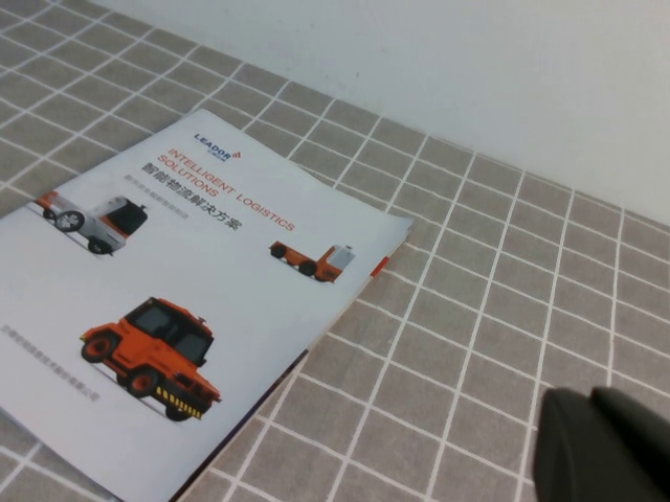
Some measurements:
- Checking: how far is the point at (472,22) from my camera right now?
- 518mm.
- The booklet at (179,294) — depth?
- 401mm.
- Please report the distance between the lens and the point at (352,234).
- 479mm.
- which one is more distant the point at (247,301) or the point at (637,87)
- The point at (637,87).
